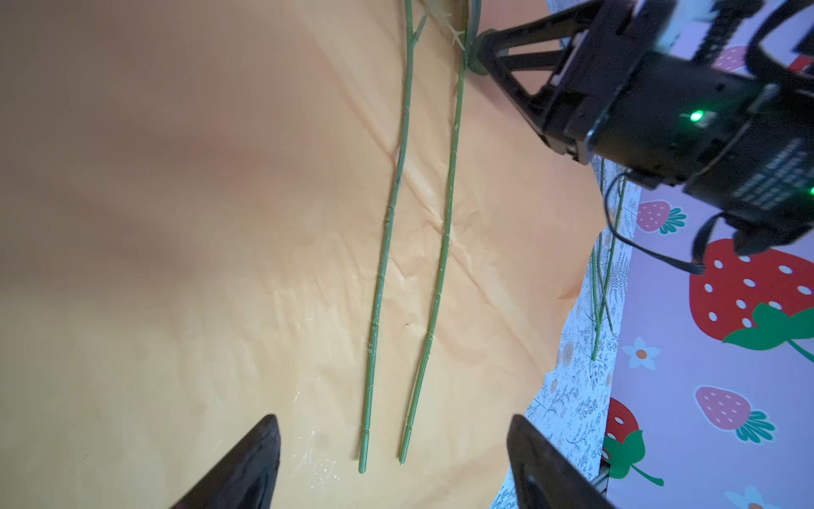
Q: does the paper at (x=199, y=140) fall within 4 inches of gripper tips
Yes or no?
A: no
